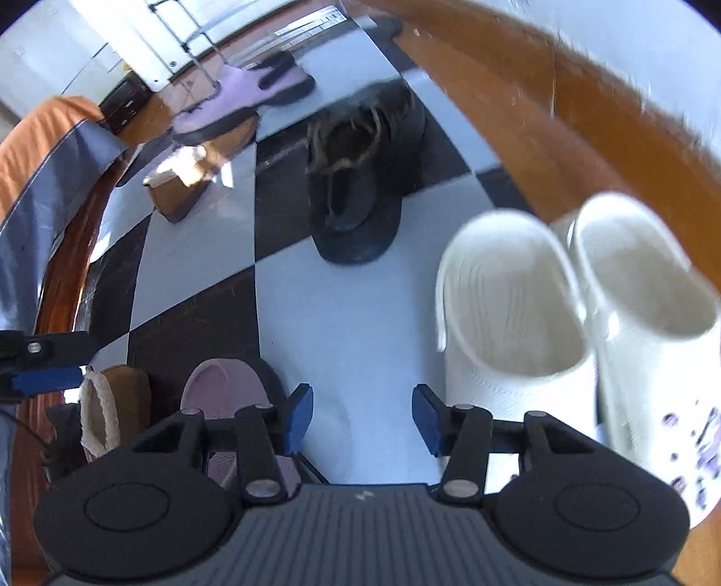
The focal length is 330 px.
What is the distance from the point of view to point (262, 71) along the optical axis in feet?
1.442

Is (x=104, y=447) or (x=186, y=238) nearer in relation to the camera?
(x=104, y=447)

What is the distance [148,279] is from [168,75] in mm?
1492

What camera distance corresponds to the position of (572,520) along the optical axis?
40 mm

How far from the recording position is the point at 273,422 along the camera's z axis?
0.096 meters

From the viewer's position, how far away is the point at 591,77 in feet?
0.674

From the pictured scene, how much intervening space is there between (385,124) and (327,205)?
102 mm

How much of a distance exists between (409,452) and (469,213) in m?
0.222

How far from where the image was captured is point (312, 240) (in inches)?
14.26

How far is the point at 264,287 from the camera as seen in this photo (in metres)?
0.364

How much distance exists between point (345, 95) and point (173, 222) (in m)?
0.360

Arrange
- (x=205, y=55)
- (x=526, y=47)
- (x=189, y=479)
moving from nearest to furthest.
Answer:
1. (x=189, y=479)
2. (x=526, y=47)
3. (x=205, y=55)

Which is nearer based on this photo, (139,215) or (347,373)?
(347,373)

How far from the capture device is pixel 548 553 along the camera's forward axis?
0.034m

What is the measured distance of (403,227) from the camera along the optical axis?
32.4 cm

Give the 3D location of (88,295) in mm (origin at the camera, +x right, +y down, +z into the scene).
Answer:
(-629, -37, 582)

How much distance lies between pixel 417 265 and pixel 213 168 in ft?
1.362

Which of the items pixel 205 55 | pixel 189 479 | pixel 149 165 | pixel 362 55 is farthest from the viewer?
pixel 205 55

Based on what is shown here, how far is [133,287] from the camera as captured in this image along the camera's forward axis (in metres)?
0.496

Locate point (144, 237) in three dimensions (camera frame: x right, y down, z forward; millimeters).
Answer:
(-428, -145, 547)

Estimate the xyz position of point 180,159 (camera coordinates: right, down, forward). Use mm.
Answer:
(-298, -247, 449)

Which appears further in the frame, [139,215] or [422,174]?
[139,215]

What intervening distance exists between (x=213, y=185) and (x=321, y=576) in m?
0.581
